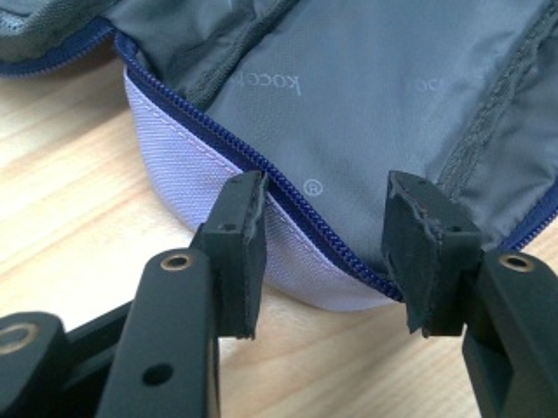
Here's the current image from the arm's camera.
- Camera-to-point (293, 18) range? Measure in meters.
- 0.150 meters
- Point (218, 164) — depth? Measure in meters.
- 0.099 meters
- which one closer to camera, point (236, 258) or point (232, 18)?
- Point (236, 258)
- Find the distance between point (185, 305) and the camera. Measure in meters.
- 0.062 meters
- Let me know the depth of point (494, 168). Measure in meters.
- 0.120 meters
- How far away from the viewer does point (407, 143) sit? Measure in meters.
- 0.127 meters
